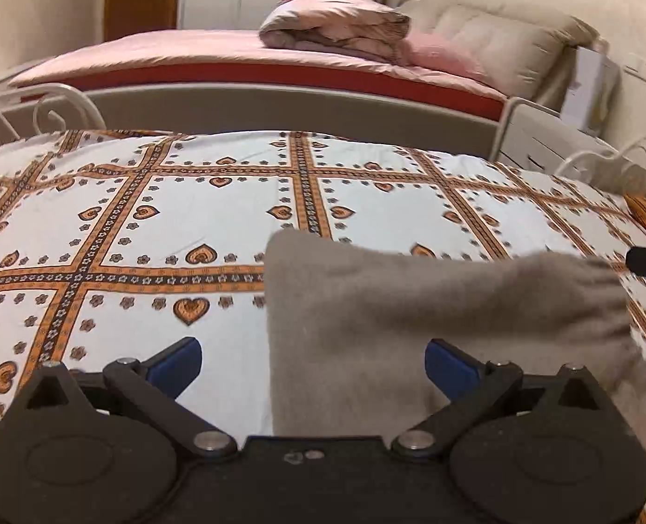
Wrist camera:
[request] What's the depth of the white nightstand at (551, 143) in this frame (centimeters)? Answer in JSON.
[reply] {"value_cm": 88.1}
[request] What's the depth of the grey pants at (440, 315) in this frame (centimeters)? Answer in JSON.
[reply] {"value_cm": 19.2}
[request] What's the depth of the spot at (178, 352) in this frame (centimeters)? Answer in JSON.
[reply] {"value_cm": 11.6}
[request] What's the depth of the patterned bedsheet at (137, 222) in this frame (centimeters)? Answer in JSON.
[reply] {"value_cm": 28.9}
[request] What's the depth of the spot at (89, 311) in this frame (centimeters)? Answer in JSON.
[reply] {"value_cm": 20.3}
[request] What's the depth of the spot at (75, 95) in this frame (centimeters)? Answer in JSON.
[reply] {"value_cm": 42.4}
